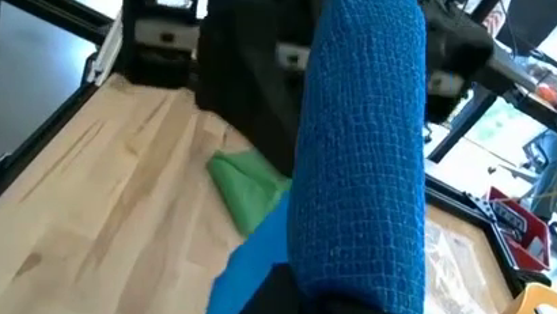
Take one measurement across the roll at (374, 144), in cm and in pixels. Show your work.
Real size ≈ 2.9 cm
Endpoints: (298, 144), (422, 145)
Size in pixels = √((422 − 298)² + (145 − 144)²) = 124 px
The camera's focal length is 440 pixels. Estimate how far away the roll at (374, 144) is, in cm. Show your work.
Distance = focal length × real size ÷ size in pixels = 440 × 2.9 ÷ 124 = 10.3 cm
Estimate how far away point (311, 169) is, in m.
0.101
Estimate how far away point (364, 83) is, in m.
0.104
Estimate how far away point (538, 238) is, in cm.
267.0
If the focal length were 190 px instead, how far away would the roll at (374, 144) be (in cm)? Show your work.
Distance = focal length × real size ÷ size in pixels = 190 × 2.9 ÷ 124 = 4.4 cm
